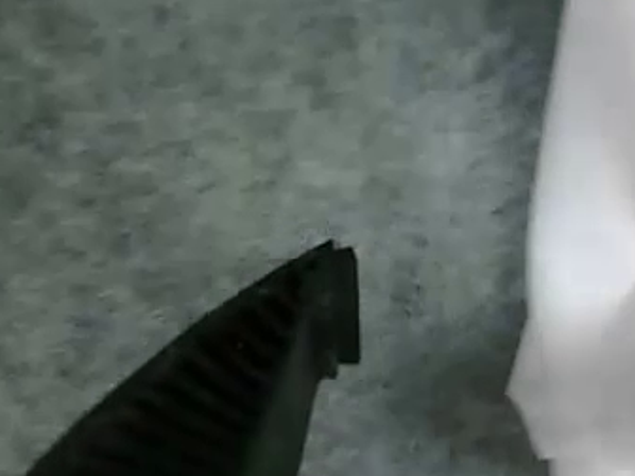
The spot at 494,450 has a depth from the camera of 17 cm.
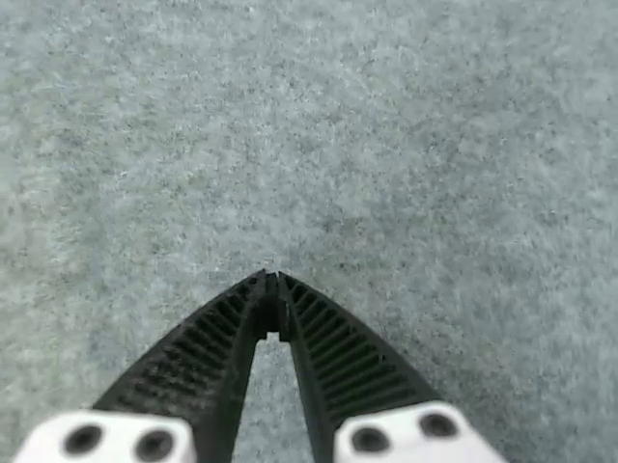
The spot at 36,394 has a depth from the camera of 16 cm.
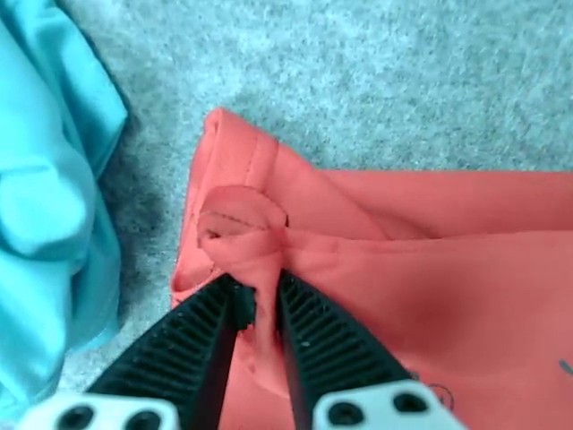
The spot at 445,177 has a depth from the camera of 12 cm.
